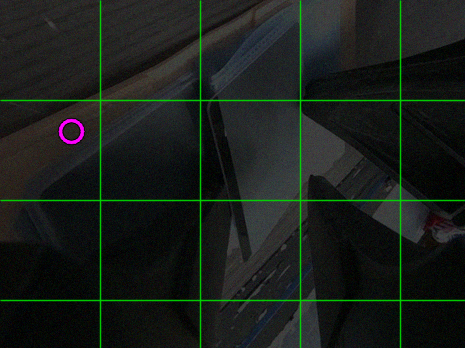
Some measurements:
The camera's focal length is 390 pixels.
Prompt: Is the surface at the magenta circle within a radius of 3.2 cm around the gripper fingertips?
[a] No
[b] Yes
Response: a

